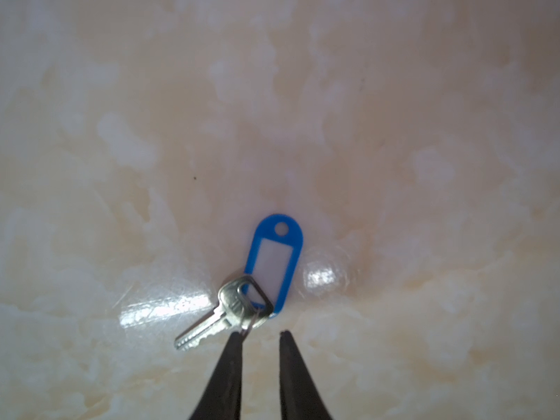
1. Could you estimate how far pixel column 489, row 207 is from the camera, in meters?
0.116 meters
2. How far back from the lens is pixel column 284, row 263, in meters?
0.110 meters
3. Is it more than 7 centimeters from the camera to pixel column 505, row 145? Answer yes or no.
Yes
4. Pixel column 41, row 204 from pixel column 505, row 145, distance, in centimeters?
20.1 centimeters
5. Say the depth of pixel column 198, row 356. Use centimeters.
11.6 centimeters
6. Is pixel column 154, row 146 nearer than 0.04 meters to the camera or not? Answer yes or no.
No
